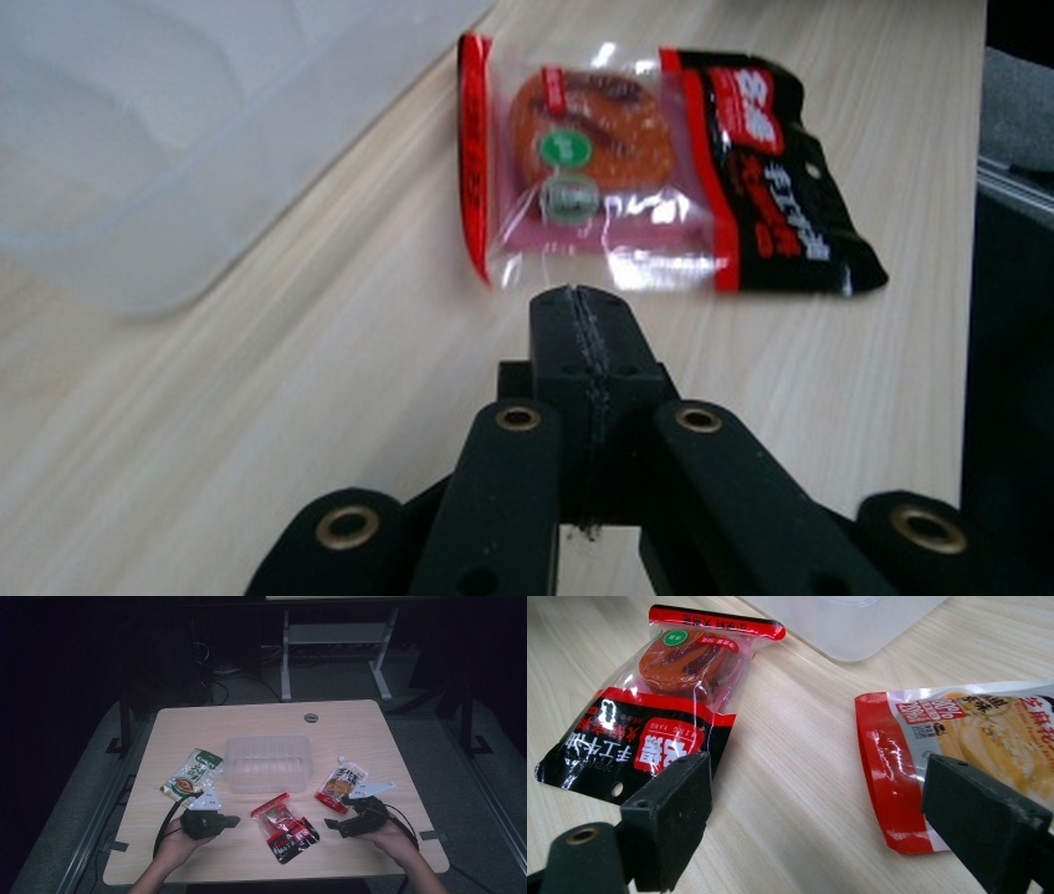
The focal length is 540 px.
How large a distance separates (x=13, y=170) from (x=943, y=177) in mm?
348

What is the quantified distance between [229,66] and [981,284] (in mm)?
368

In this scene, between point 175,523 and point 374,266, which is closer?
point 175,523

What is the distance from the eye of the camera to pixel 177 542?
0.132 meters

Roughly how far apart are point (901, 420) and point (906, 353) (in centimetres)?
2.5

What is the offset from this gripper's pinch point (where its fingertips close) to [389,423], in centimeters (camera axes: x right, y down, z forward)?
(-4.8, 2.8, 3.8)

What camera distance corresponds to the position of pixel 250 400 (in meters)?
0.151

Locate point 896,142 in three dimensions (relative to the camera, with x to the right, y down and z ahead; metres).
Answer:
(0.158, -0.067, 0.230)

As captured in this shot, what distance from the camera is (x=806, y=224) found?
0.191m

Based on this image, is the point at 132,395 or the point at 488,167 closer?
the point at 132,395

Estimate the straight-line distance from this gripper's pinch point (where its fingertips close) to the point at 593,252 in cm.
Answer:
6.9

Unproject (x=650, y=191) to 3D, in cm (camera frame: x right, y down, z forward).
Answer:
(4.0, -3.5, 17.7)

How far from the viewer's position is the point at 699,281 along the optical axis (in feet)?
0.598

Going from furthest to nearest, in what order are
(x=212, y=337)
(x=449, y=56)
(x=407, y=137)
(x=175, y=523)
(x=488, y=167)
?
(x=449, y=56) → (x=407, y=137) → (x=488, y=167) → (x=212, y=337) → (x=175, y=523)

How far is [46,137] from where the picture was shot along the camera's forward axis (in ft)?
0.619

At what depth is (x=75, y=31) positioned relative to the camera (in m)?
0.216

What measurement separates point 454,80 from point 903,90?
20.7cm

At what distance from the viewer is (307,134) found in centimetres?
16.7

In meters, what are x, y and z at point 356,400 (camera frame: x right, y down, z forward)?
(-0.049, 0.029, 0.154)

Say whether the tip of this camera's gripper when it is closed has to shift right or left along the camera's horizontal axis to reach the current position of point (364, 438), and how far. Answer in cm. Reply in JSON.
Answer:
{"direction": "left", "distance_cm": 5.5}

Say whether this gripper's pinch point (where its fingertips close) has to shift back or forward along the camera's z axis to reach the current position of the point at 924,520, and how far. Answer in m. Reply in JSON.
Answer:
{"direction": "back", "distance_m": 0.059}

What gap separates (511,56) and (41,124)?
178mm

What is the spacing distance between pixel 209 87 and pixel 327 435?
15.1cm

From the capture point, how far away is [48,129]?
0.191 meters

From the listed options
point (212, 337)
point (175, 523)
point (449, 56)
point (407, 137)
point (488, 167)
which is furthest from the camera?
point (449, 56)

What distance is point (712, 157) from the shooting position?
0.629 feet

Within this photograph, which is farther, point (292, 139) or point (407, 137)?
point (407, 137)
